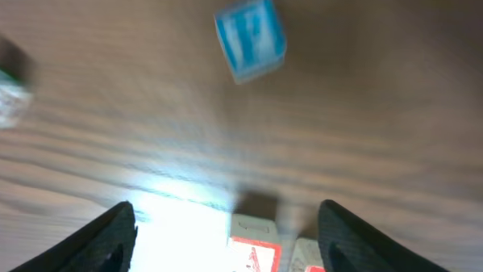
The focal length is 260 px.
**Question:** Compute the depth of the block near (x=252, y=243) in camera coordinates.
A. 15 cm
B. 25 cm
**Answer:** A

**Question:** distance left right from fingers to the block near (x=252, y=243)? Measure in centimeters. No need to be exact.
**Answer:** Right 2 cm.

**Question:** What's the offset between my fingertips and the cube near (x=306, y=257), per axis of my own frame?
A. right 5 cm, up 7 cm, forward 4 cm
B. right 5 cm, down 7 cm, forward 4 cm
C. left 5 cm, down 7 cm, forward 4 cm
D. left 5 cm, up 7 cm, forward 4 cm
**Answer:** B

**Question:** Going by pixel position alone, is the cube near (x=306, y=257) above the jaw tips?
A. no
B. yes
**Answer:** A

